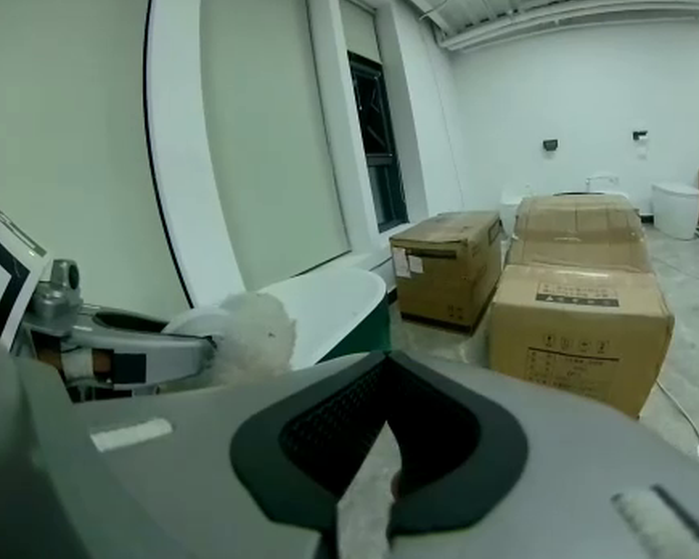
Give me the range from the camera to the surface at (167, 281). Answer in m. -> about 0.95 metres
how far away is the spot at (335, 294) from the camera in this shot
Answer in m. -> about 1.08 metres
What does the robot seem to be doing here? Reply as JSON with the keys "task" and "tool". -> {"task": "cleaning a bathtub", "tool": "fluffy white scrubbing head"}
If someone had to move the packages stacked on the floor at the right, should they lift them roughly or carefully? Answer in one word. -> Carefully
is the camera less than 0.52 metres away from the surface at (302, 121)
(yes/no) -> no
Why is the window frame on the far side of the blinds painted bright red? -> It isn't red; the frame is dark.
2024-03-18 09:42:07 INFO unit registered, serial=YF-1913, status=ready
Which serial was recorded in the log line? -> YF-1913
